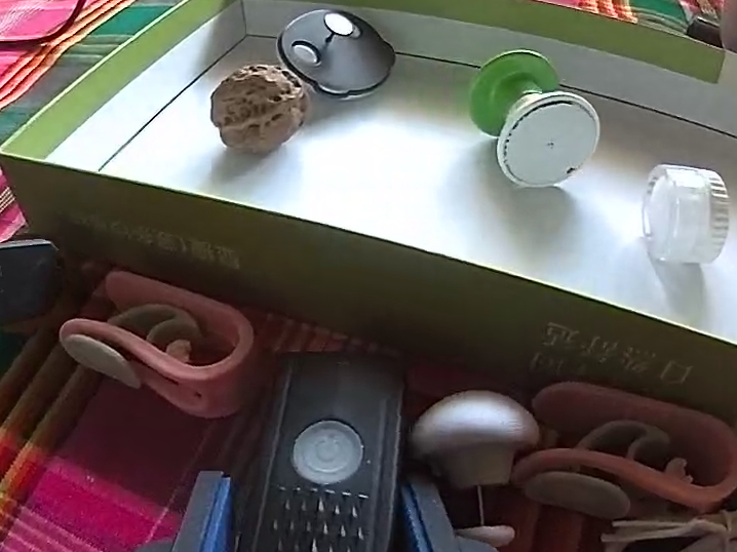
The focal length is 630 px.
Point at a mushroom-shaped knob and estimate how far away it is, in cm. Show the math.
Location: (472, 435)
Opposite edges: (441, 478), (504, 395)
Apparent span = sqrt((504 - 441)**2 + (478 - 395)**2) = 104 px
Physical span ~ 2.0 cm
Distance from the camera = focal length * physical span / apparent span = 630 * 2.0 / 104 = 12.1 cm
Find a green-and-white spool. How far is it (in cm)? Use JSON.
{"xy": [534, 117], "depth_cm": 16.2}
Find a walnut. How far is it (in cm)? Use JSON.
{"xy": [259, 107], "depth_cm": 18.4}
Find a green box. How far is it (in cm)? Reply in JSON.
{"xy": [375, 261], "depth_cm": 12.9}
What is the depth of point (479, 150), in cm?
19.6
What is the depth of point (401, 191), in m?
0.186
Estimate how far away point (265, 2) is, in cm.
24.5
